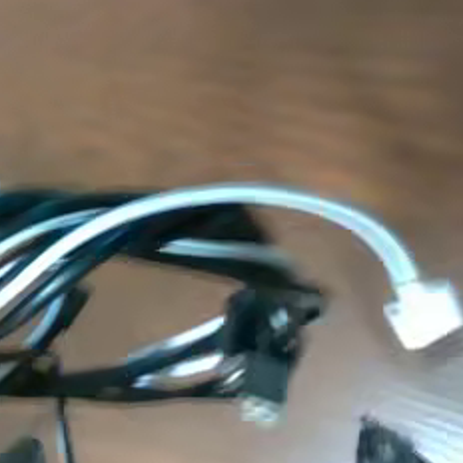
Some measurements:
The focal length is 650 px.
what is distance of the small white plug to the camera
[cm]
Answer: The range from the camera to the small white plug is 29.5cm.
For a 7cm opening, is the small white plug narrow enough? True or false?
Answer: True.
